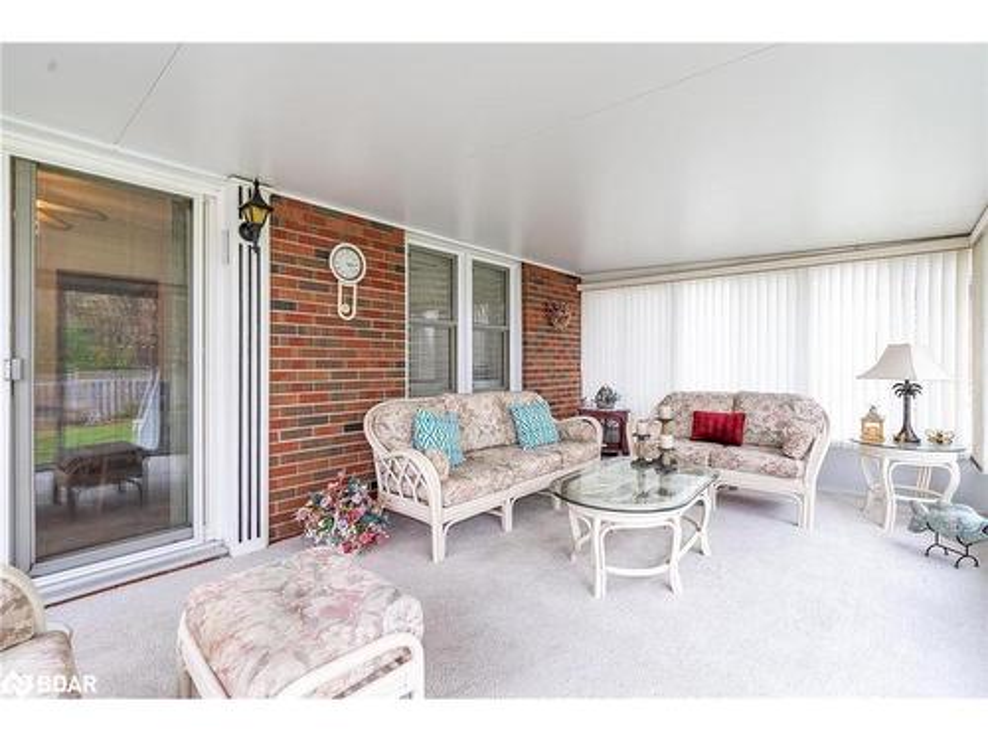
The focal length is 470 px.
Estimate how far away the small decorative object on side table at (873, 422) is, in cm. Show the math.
Endpoints: (872, 405), (872, 444)
Real size ≈ 29.0 cm
Size in pixels = 444 - 405 = 39 px
Depth = focal length * real size / size in pixels = 470 * 29.0 / 39 = 349.5 cm
